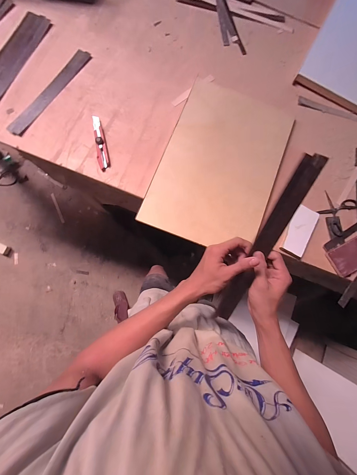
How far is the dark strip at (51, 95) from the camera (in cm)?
63.0
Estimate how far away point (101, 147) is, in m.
0.603
